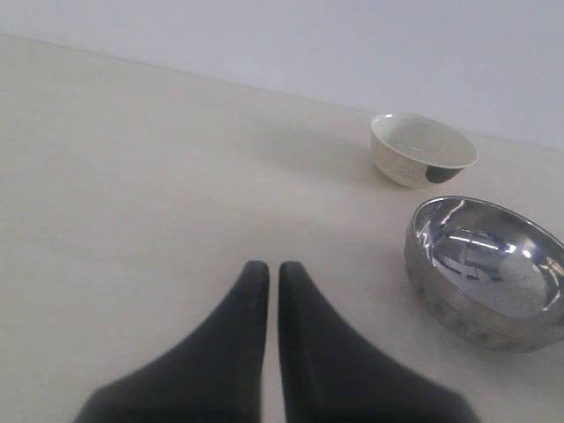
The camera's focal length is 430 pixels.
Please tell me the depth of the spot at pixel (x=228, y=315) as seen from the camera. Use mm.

83 millimeters

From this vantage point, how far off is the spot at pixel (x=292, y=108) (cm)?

62.5 centimeters

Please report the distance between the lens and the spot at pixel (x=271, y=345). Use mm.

100 millimeters

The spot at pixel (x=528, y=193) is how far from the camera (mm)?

529 millimeters

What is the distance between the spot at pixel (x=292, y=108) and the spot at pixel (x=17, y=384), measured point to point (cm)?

46.9 centimeters

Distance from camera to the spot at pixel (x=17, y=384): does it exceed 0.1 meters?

Yep

